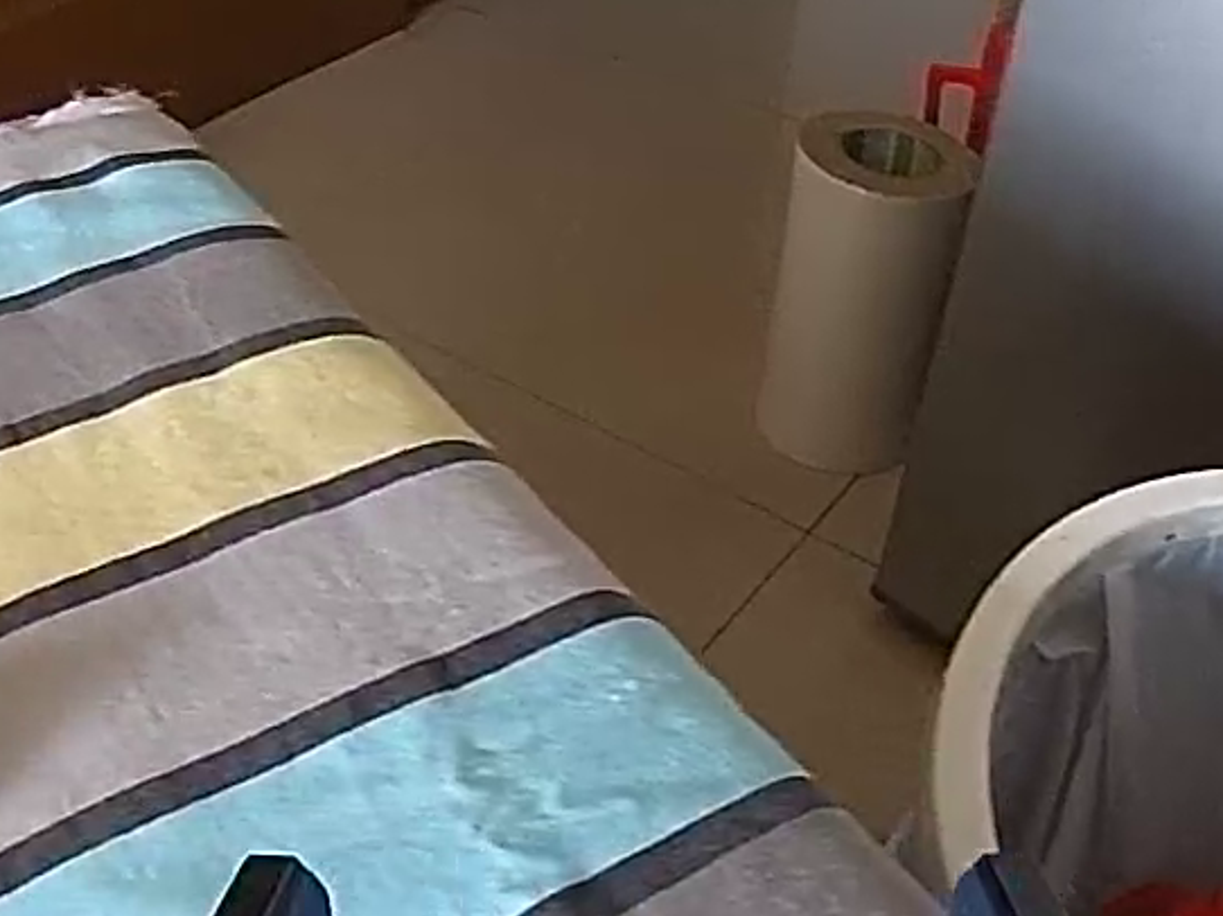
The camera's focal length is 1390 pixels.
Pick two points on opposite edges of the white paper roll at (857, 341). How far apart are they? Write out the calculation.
Physical size ≈ 26.8 cm
Edges: (838, 469), (893, 117)
Size in pixels = √((893 - 838)² + (469 - 117)²) = 356 px
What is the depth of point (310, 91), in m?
1.474
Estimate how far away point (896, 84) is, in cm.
162.8
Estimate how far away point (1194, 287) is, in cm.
65.0
